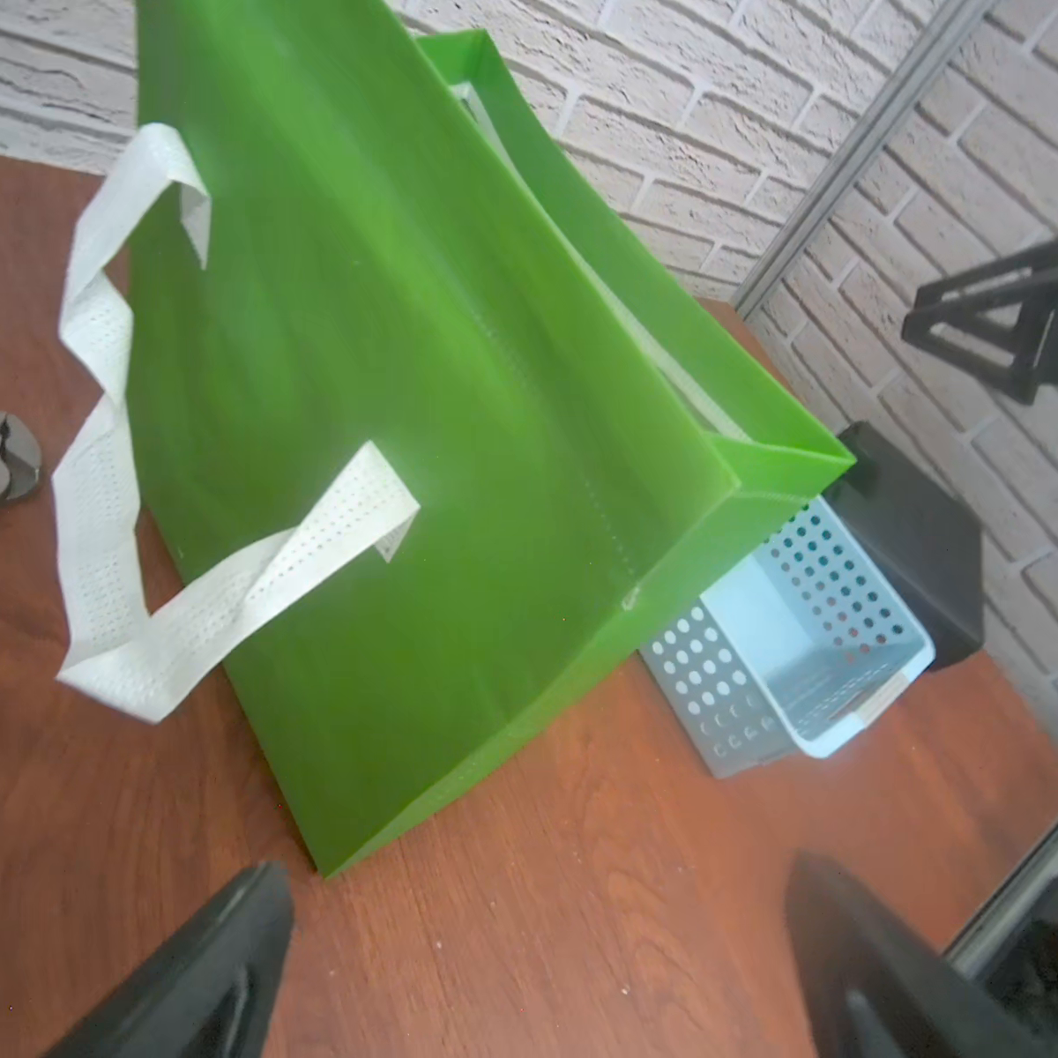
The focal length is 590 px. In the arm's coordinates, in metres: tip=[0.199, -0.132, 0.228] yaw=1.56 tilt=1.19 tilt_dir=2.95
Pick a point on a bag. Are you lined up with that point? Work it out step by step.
Bag: pixel (428, 302)
Going straight down, the gripper lands at: (327, 993)
Offset right in the picture ~ -0.038 m (measured parallel to the ground, though from here the point appears right of the landing spot)
Offset up in the picture ~ 0.096 m
Picture right, in the arm's axes = (cos(yaw), sin(yaw)) = (cos(1.56), sin(1.56)) = (0.011, 1.000)
Picture up, in the arm's axes = (-sin(yaw), cos(yaw)) = (-1.000, 0.011)
Move = offset right * picture right + offset up * picture up = -0.038 * (0.011, 1.000) + 0.096 * (-1.000, 0.011) = (-0.096, -0.037) m
New position = tip + move = (0.199, -0.132) + (-0.096, -0.037) = (0.103, -0.169) m
Distance to move = sqrt((-0.096)**2 + (-0.037)**2) = 0.103 m
Lined up (within 0.02 m)? 0.103 >= 0.02, so no
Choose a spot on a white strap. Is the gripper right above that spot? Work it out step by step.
White strap: pixel (140, 659)
Going straight down, the gripper lands at: (327, 993)
Offset right in the picture ~ -0.081 m
Offset up in the picture ~ 0.050 m
Picture right, in the arm's axes = (cos(yaw), sin(yaw)) = (cos(1.56), sin(1.56)) = (0.011, 1.000)
Picture up, in the arm's axes = (-sin(yaw), cos(yaw)) = (-1.000, 0.011)
Move = offset right * picture right + offset up * picture up = -0.081 * (0.011, 1.000) + 0.050 * (-1.000, 0.011) = (-0.051, -0.080) m
New position = tip + move = (0.199, -0.132) + (-0.051, -0.080) = (0.148, -0.212) m
Distance to move = sqrt((-0.051)**2 + (-0.080)**2) = 0.095 m
Lined up (within 0.02 m)? 0.095 >= 0.02, so no
